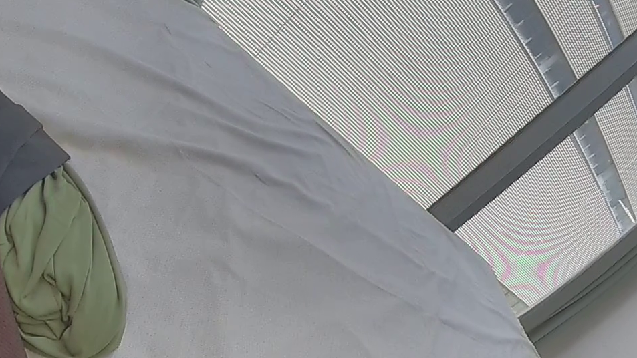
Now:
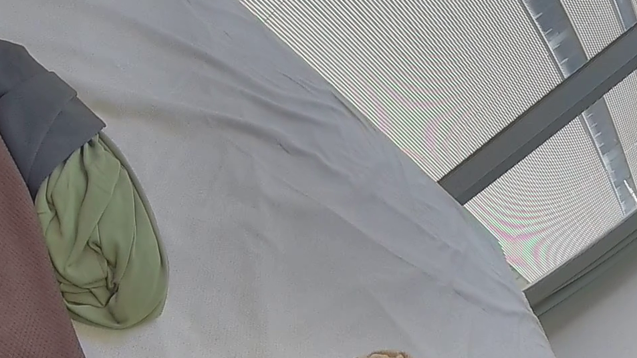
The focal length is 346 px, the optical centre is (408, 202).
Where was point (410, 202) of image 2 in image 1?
[395, 231]
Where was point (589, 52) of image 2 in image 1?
[578, 73]
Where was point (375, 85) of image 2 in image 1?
[361, 113]
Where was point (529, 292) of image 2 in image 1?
[524, 318]
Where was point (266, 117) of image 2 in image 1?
[242, 148]
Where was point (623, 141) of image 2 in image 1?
[616, 161]
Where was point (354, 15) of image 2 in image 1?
[338, 45]
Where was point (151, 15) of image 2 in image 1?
[129, 47]
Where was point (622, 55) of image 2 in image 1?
[610, 74]
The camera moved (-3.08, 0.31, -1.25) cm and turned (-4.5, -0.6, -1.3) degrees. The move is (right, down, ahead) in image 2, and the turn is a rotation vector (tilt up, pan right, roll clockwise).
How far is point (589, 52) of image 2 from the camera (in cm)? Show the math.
Same point in image 1: (578, 73)
Lens distortion: too large to triangulate
Estimated depth ~ 139.8 cm
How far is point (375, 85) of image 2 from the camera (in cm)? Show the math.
Same point in image 1: (361, 113)
Lens distortion: small
With the camera's turn undone = (361, 113) rotated by (4.5, 0.6, 1.3) degrees = (366, 82)
Disparity in x = 366 - 375 = -9 px, too small to triangulate
Estimated depth ~ 126.5 cm
